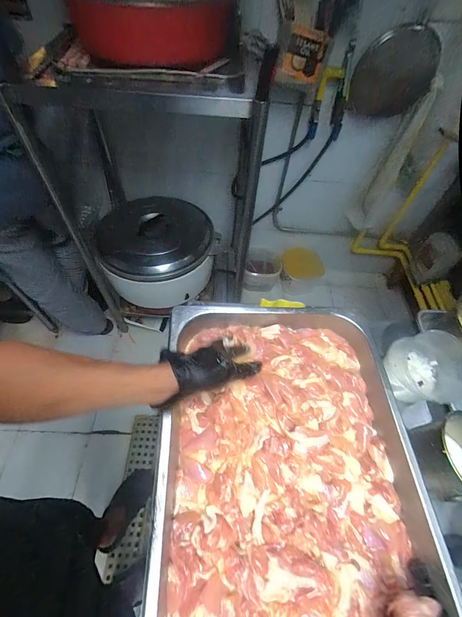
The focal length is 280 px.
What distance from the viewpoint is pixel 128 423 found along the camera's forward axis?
122.5 centimetres

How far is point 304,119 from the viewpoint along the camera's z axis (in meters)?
1.05

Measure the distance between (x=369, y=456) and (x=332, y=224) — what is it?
123.2 cm

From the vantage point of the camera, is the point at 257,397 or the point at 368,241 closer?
the point at 257,397

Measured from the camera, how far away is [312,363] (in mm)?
456

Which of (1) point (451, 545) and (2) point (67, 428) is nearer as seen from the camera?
(1) point (451, 545)

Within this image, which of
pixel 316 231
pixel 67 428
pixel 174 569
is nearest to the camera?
pixel 174 569

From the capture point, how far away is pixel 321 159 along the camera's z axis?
114.9 centimetres

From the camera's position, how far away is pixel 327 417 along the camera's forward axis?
1.360 feet

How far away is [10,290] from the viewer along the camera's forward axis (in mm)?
1008

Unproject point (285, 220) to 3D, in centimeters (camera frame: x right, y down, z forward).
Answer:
(27.3, -44.5, 142.2)

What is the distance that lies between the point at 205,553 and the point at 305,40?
1.09 metres

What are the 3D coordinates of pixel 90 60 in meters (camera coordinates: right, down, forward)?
(-0.313, -0.549, 0.626)

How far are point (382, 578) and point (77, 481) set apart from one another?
3.721 feet

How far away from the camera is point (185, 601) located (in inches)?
11.79

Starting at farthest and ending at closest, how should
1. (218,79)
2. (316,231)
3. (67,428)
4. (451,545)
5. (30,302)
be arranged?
(316,231), (67,428), (30,302), (218,79), (451,545)

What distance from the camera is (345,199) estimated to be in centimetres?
128.1

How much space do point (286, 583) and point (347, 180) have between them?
4.308ft

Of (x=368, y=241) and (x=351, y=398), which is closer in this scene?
(x=351, y=398)

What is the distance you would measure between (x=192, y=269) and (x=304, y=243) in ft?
2.55

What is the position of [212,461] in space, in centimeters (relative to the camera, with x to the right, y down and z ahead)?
(-2.4, 20.2, 37.4)

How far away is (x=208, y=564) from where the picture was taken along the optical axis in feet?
1.03

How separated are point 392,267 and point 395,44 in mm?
1033
